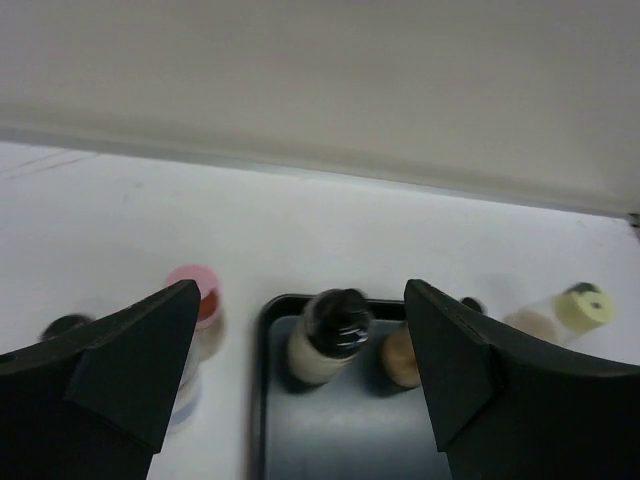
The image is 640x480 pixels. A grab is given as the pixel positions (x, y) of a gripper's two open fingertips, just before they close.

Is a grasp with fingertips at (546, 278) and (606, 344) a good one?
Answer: Yes

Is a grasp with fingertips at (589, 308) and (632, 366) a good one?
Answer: No

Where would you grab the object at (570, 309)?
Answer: [[551, 286], [592, 341]]

